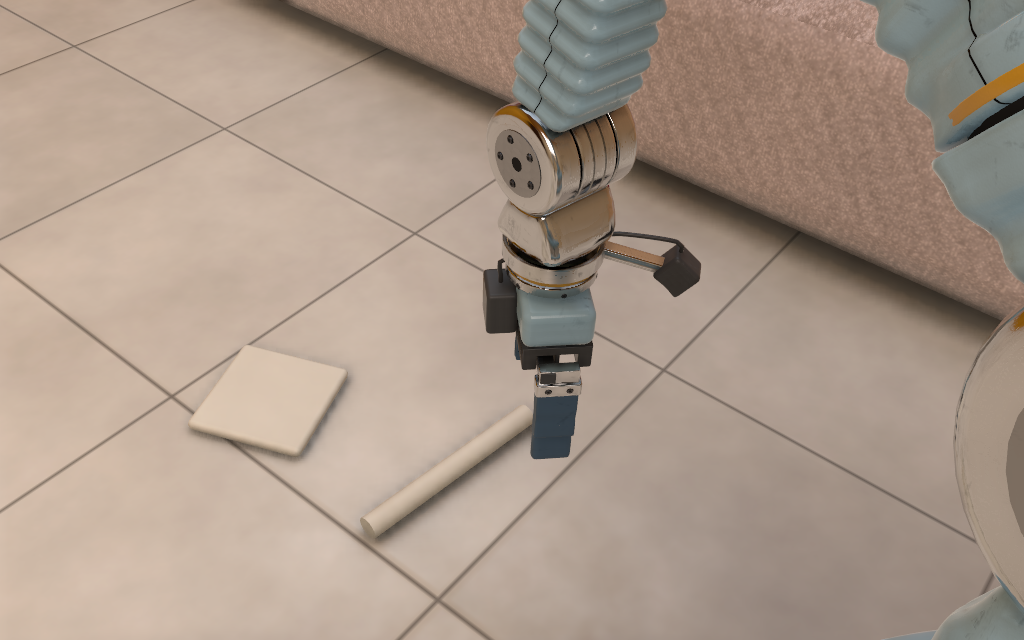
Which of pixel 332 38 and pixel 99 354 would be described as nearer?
pixel 99 354

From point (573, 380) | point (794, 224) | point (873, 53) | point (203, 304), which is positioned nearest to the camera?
point (573, 380)

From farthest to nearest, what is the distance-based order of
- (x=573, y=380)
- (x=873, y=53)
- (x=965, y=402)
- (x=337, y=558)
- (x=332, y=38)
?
(x=332, y=38) > (x=873, y=53) > (x=337, y=558) > (x=573, y=380) > (x=965, y=402)

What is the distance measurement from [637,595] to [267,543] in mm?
327

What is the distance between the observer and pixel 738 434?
97.4 cm

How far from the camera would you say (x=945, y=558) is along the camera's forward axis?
34.41 inches

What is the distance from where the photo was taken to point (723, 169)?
118.7 cm

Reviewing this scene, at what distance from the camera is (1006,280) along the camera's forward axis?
3.376 feet

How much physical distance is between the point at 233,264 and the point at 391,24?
1.618 ft

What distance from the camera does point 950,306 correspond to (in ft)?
3.714

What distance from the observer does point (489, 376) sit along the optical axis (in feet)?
3.346

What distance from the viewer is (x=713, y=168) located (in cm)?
119.8

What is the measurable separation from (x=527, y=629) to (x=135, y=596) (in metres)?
0.330

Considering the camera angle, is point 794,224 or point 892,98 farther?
point 794,224

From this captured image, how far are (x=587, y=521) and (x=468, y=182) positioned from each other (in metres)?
0.550

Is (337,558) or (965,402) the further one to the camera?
(337,558)

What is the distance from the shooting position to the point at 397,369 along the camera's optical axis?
1.022 metres

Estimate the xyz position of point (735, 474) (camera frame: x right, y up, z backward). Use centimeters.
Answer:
(21.5, -14.9, -93.6)

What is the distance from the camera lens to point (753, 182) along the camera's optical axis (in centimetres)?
116.9

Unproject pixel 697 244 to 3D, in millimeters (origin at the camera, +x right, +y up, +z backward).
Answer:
(229, 93, -1201)

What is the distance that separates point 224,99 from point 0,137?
0.300 m

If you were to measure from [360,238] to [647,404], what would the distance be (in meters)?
0.417

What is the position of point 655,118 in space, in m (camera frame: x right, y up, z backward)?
(0.179, 0.251, -1.212)
